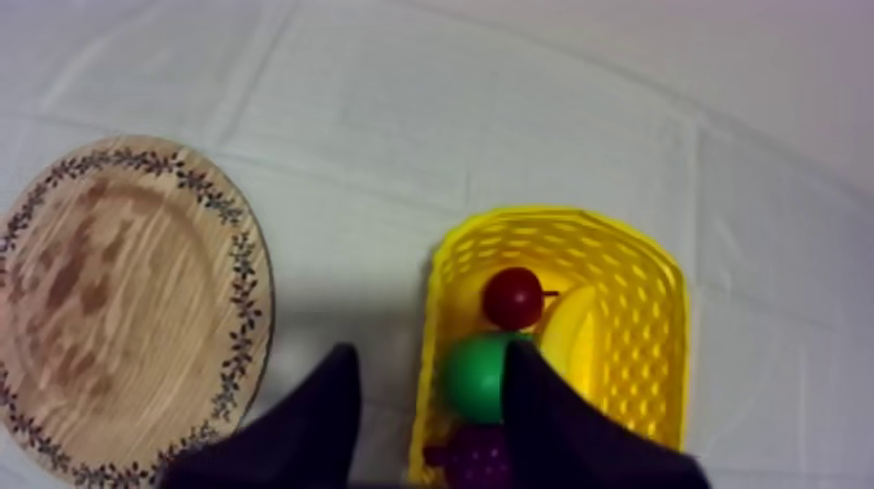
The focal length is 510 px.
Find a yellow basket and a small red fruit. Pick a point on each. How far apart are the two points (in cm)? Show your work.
Yellow basket: at (580, 249), depth ≈ 36.1 cm
Small red fruit: at (514, 290), depth ≈ 36.1 cm
Offset across the image ≈ 5.7 cm
Depth offset = 36.1 − 36.1 = 0.0 cm
Straight-line distance = √(offset across the image² + depth offset²) = √(5.7² + 0.0²) = 5.7 cm
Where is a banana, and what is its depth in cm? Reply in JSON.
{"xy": [569, 317], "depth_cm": 39.2}
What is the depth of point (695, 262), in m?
0.440
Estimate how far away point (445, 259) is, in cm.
29.7
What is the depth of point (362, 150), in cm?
41.7
